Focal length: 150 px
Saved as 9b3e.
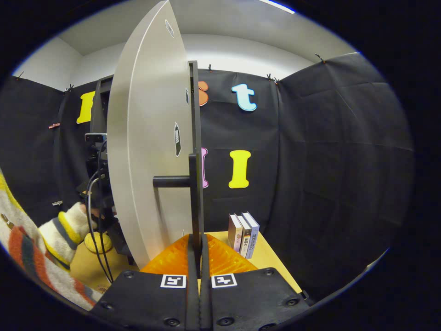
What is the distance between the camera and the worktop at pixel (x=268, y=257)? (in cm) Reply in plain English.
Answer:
In camera coordinates, the worktop at pixel (x=268, y=257) has a depth of 15.8 centimeters.
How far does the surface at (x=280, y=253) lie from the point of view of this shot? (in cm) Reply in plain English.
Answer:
Along the camera's viewing axis, the surface at (x=280, y=253) is 28.9 centimeters out.
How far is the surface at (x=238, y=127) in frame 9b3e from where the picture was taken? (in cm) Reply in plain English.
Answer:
As far as I can tell, the surface at (x=238, y=127) in frame 9b3e is 28.3 centimeters from the camera.
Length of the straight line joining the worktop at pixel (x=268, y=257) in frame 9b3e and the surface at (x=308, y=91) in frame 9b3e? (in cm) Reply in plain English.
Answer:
Measured in 3D, the distance from the worktop at pixel (x=268, y=257) in frame 9b3e to the surface at (x=308, y=91) in frame 9b3e is 33.4 centimeters.
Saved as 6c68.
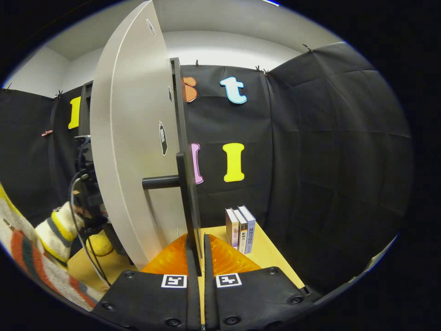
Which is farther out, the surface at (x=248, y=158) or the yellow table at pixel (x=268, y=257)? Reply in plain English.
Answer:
Of the surface at (x=248, y=158) and the yellow table at pixel (x=268, y=257), the more distant from the viewpoint is the surface at (x=248, y=158).
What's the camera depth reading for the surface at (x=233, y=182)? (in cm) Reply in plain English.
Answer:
The scene depth at the surface at (x=233, y=182) is 29.5 centimeters.
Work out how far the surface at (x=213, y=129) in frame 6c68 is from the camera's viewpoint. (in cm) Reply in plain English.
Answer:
The scene depth at the surface at (x=213, y=129) in frame 6c68 is 27.4 centimeters.
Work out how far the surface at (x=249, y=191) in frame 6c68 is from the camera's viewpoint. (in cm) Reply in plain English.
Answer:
The distance between the camera and the surface at (x=249, y=191) in frame 6c68 comes out to 30.2 centimeters.
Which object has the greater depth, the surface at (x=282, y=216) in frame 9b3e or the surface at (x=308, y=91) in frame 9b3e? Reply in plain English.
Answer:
Between the surface at (x=282, y=216) in frame 9b3e and the surface at (x=308, y=91) in frame 9b3e, the more distant from the lens is the surface at (x=282, y=216) in frame 9b3e.
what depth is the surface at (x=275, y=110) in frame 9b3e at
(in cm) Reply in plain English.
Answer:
As far as I can tell, the surface at (x=275, y=110) in frame 9b3e is 29.4 centimeters from the camera.
